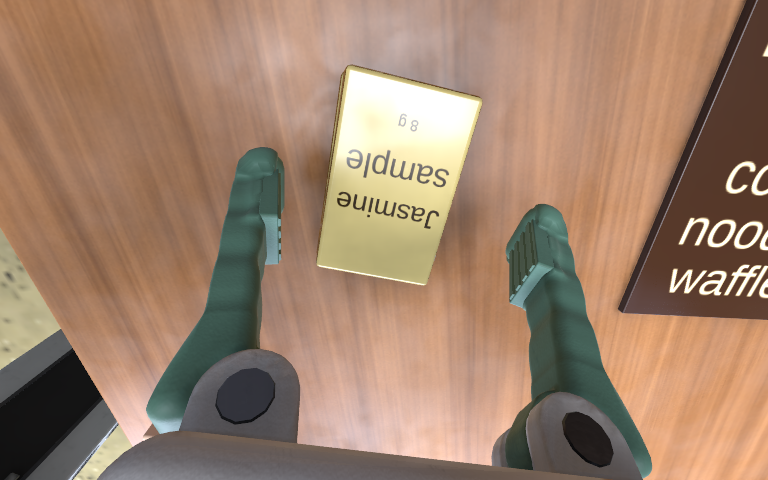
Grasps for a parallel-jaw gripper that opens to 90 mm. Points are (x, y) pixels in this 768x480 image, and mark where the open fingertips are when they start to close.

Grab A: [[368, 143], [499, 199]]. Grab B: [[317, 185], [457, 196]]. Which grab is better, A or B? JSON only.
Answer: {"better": "B", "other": "finger_hits_object"}

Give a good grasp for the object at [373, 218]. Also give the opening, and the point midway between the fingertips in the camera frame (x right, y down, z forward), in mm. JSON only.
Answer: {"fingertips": [[315, 166], [462, 198]], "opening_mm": 90, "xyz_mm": [4, -34, 184]}

